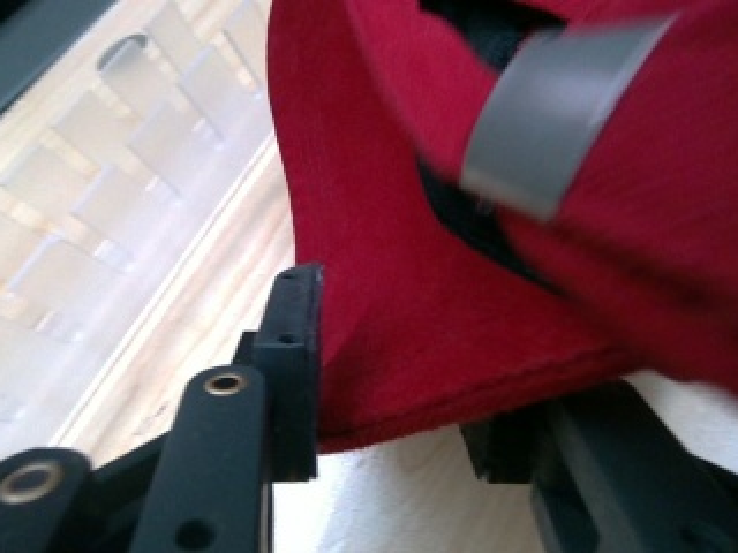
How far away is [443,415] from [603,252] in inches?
1.33

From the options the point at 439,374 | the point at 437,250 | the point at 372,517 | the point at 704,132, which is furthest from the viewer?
the point at 372,517

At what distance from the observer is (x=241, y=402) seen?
6.7 cm

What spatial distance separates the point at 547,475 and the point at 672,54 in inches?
2.46

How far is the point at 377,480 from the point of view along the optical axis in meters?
0.21

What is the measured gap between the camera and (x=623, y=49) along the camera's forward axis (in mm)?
75

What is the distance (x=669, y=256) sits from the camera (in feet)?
0.19

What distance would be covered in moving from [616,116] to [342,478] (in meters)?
0.18

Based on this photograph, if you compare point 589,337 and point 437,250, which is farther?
point 437,250

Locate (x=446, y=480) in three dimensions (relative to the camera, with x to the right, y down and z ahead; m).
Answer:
(0.032, 0.086, 0.214)

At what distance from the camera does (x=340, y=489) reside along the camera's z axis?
20.4cm

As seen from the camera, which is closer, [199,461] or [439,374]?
[199,461]

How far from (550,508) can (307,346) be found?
0.04 meters

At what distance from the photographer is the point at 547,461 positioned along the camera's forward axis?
7.7 centimetres

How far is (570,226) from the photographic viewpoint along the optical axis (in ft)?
0.21

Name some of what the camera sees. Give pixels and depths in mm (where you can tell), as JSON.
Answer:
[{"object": "red fabric cap", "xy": [397, 277]}, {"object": "grey strap", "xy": [561, 109], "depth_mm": 64}]

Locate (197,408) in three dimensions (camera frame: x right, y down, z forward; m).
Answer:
(-0.023, 0.018, 0.065)

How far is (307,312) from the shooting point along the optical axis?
0.291 ft
